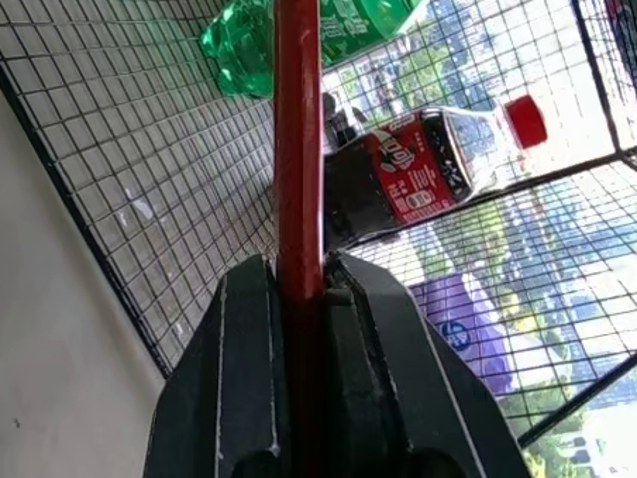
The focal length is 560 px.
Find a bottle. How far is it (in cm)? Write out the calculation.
Location: (413, 168)
Opposite edges: (410, 114), (443, 208)
Span in the image = √((443 − 410)² + (208 − 114)²) = 100 px
Physical span ≈ 5.8 cm
Depth = focal length × physical span ÷ span in the image = 560 × 5.8 ÷ 100 = 32.5 cm
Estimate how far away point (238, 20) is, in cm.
30.5
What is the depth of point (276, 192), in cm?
8.0
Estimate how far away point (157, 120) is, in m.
0.247
